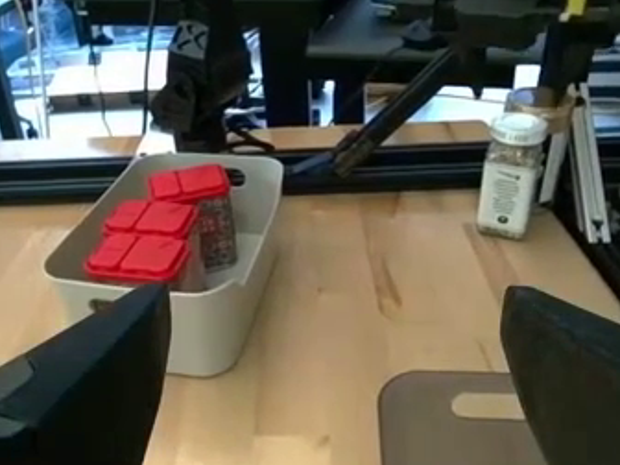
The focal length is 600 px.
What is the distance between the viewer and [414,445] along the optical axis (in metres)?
0.330

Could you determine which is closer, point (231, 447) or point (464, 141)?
point (231, 447)

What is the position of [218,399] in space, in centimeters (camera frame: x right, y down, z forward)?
(-6.2, 11.3, 40.5)

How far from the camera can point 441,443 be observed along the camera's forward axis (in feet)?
1.091

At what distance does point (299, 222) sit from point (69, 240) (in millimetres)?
239

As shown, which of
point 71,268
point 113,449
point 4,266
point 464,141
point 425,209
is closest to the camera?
point 113,449

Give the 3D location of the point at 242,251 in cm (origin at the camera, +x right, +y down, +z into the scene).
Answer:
(-6.0, 1.7, 52.9)

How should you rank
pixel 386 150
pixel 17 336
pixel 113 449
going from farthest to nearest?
1. pixel 386 150
2. pixel 17 336
3. pixel 113 449

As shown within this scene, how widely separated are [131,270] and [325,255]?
205 millimetres

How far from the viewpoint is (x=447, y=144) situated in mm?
690

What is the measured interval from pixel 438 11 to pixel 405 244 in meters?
0.205

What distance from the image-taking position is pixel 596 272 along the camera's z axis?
20.52 inches

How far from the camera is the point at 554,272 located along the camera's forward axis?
52.0 cm

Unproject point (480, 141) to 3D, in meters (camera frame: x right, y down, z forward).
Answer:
(0.205, -0.111, 0.735)

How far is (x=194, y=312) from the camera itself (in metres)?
0.382

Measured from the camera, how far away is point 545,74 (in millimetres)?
582

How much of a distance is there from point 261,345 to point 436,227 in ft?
0.735

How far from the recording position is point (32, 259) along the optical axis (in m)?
0.542

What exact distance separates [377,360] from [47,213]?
15.28 inches

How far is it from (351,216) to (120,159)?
279mm

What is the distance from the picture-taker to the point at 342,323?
0.467 meters

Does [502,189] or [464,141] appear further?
[464,141]

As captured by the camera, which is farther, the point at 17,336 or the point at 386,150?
the point at 386,150
